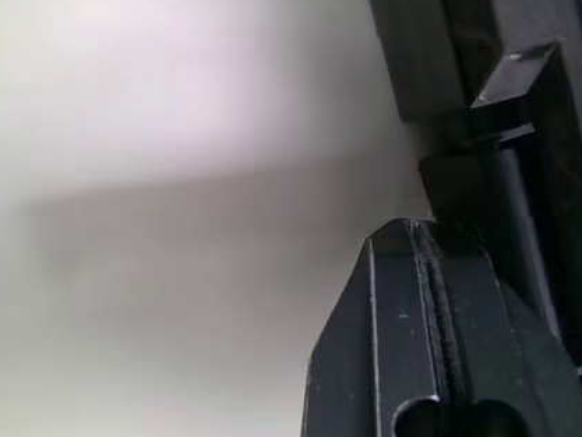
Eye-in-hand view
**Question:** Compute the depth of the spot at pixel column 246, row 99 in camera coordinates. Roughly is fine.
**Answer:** 10 cm

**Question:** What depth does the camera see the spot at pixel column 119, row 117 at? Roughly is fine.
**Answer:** 10 cm

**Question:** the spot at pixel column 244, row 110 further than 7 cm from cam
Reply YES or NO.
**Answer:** YES

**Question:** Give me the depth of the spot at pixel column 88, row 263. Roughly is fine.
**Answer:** 10 cm

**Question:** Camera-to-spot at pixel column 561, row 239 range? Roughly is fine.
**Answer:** 8 cm

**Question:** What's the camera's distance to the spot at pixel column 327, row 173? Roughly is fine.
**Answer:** 10 cm

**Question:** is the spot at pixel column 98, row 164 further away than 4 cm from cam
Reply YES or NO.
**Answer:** YES

